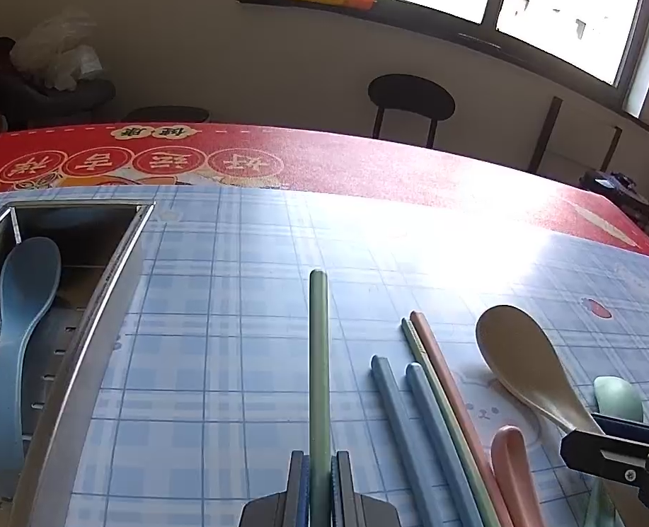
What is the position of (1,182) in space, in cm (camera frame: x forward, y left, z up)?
(32.1, 29.6, 9.3)

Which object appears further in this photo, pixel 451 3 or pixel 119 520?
pixel 451 3

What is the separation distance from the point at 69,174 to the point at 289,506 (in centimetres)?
36.8

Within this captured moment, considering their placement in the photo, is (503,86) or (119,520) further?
(503,86)

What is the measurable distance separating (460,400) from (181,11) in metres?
1.179

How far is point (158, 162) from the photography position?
0.380 meters

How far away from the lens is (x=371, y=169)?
1.459 feet

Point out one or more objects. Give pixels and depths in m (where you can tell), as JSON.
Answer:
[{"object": "blue checked worktop", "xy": [214, 277], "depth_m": 0.239}, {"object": "long thin green chopstick", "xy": [318, 376]}, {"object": "blue plastic spoon", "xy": [19, 341], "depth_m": 0.150}]

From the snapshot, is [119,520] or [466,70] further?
[466,70]

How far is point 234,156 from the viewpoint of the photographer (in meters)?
0.416

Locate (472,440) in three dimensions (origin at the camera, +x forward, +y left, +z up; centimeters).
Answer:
(16.4, -6.3, -7.2)

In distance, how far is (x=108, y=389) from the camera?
0.160m

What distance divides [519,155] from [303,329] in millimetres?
1404

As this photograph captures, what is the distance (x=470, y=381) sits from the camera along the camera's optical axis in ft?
0.666

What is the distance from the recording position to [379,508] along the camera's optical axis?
8.4 centimetres

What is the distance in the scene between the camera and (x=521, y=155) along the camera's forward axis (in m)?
1.374

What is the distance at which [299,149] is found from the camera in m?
0.462

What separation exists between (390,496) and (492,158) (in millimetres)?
1411
